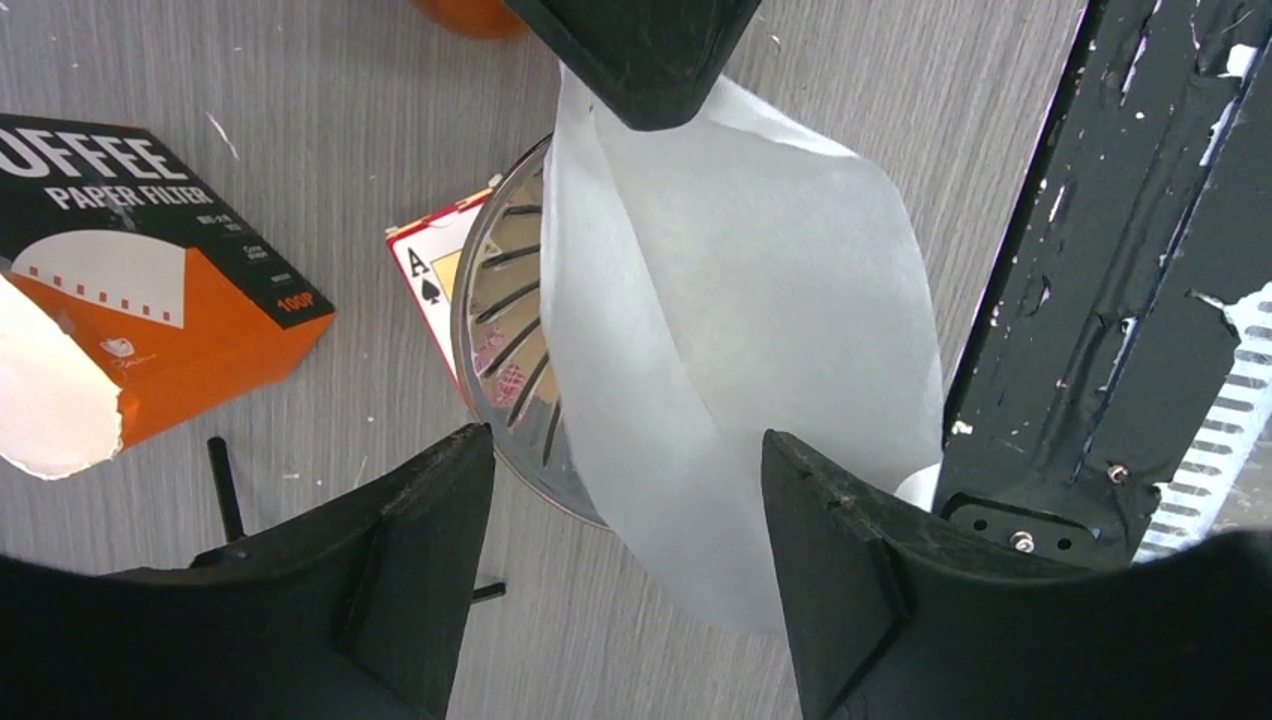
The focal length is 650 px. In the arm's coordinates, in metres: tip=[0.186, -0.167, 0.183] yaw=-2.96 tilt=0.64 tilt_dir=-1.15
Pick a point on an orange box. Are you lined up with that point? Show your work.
Orange box: pixel (143, 266)
Where the gripper would land if lowered straight down: (689, 312)
Gap right in the picture ≈ -0.215 m
Gap up in the picture ≈ 0.026 m
Picture right, in the arm's axes = (cos(yaw), sin(yaw)) = (cos(-2.96), sin(-2.96)) = (-0.984, -0.181)
Picture up, in the arm's axes = (-sin(yaw), cos(yaw)) = (0.181, -0.984)
Move = gap right × picture right + gap up × picture up = -0.215 × (-0.984, -0.181) + 0.026 × (0.181, -0.984) = (0.216, 0.013) m
Goal = tip + move = (0.186, -0.167) + (0.216, 0.013) = (0.402, -0.154) m
Length of the move = √(0.216² + 0.013²) = 0.216 m
Lined up (within 0.02 m)? 0.216 ≥ 0.02, so no
